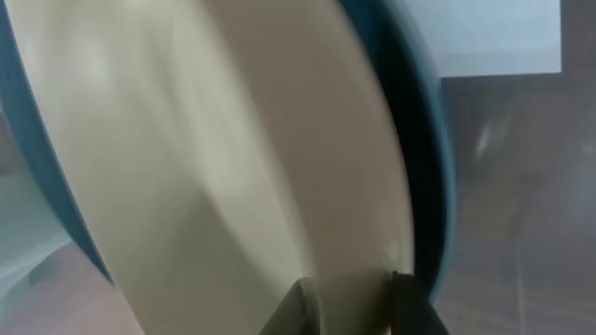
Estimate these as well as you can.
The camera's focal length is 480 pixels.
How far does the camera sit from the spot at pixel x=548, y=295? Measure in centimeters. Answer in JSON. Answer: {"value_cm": 19.1}
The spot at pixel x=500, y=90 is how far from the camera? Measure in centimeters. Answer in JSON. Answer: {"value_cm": 16.3}
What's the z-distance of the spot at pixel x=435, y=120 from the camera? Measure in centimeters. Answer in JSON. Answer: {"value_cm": 17.9}
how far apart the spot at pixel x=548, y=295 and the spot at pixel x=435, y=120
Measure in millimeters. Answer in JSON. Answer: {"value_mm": 87}
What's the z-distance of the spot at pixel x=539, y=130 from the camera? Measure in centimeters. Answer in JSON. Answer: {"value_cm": 16.2}
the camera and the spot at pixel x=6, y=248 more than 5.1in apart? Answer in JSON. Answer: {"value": true}
